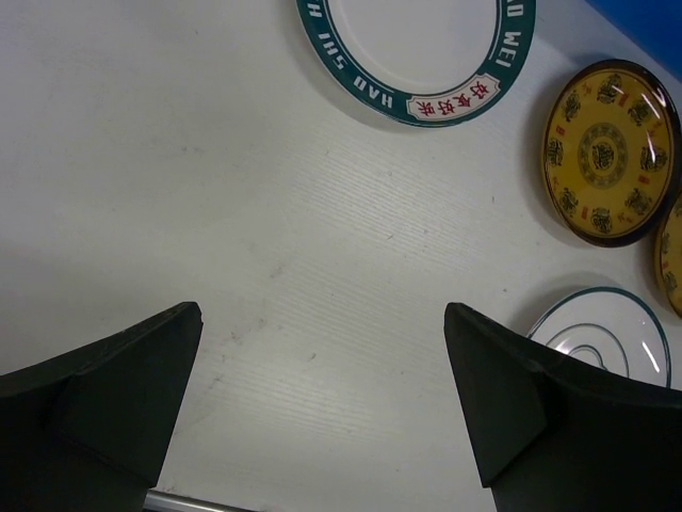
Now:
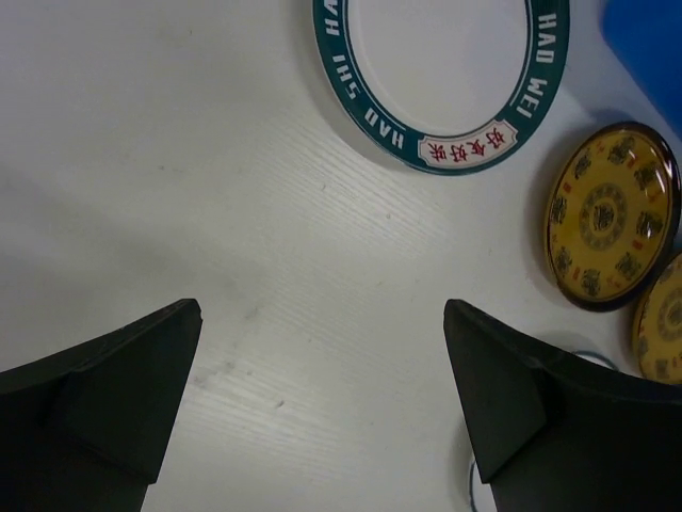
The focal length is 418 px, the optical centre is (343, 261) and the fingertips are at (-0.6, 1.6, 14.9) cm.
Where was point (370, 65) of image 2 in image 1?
[355, 37]
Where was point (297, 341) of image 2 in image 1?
[321, 296]
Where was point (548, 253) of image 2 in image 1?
[551, 195]
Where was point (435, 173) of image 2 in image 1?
[426, 126]
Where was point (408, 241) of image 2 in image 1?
[412, 195]
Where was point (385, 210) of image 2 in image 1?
[385, 168]
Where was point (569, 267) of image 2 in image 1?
[576, 207]
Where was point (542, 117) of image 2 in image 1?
[522, 65]
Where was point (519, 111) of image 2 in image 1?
[498, 63]
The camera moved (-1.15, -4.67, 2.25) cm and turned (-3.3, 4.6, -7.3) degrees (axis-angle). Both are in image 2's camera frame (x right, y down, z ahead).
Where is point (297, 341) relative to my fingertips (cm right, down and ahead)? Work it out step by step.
In image 1: (321, 296)
Lens distortion: small
Corrected for the turn = (321, 296) rotated by (3.3, -4.6, 7.3) degrees = (285, 267)
Parallax in y = 267 - 341 = -74 px
Pixels from centre = 267 - 261 = 6 px
Depth = (focal length * move down - pixels from centre * move ahead) / parallax = (418 * (-4.67) - 6 * 2.25) / (-74) = (-1952.06 - 13.5) / (-74) = -1965.56 / (-74) = 26.6 cm
Right of the camera = (x - centre x) * depth / focal length = (297 - 343) * 26.6 / 418 = -2.9 cm
Down from the camera = (y - centre y) * depth / focal length = (341 - 261) * 26.6 / 418 = 5.1 cm
From the fingertips = (right, down, depth) - fingertips = (-2.9, 5.1, 26.6) - (-0.6, 1.6, 14.9) = (-2.3, 3.5, 11.7) cm
Between the fingers? no
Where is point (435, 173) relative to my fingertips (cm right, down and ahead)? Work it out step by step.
In image 1: (426, 126)
Lens distortion: small
Corrected for the turn = (426, 126) rotated by (3.3, -4.6, 7.3) degrees = (411, 111)
Parallax in y = 111 - 173 = -62 px
Pixels from centre = 111 - 261 = -150 px
Depth = (focal length * move down - pixels from centre * move ahead) / parallax = (418 * (-4.67) - (-150) * 2.25) / (-62) = (-1952.06 - (-337.5)) / (-62) = -1614.56 / (-62) = 26.0 cm
Right of the camera = (x - centre x) * depth / focal length = (435 - 343) * 26.0 / 418 = 5.7 cm
Down from the camera = (y - centre y) * depth / focal length = (173 - 261) * 26.0 / 418 = -5.5 cm
From the fingertips = (right, down, depth) - fingertips = (5.7, -5.5, 26.0) - (-0.6, 1.6, 14.9) = (6.3, -7.1, 11.1) cm
Between the fingers? no
